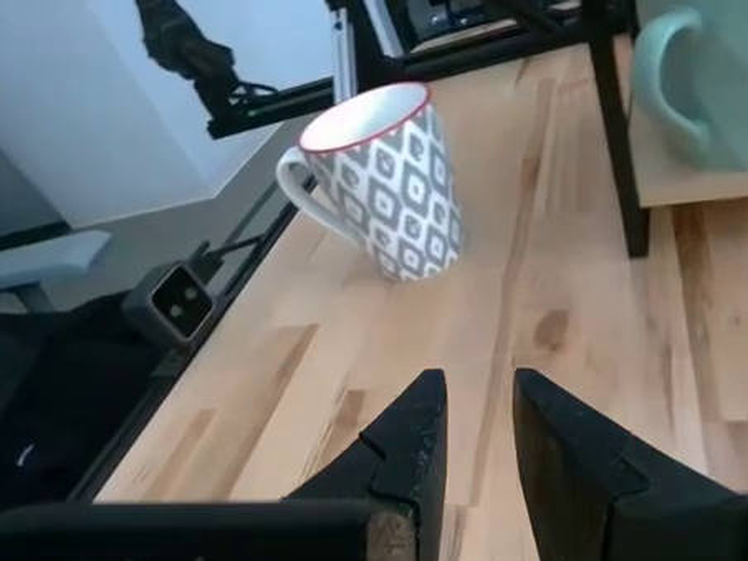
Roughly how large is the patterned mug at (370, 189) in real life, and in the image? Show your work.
Real size: about 12.1 cm
Edges: (343, 103), (398, 279)
Apparent size = sqrt((398 - 343)^2 + (279 - 103)^2) = 184 px
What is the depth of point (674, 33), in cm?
22.2
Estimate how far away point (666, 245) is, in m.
0.31
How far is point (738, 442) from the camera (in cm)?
21.0
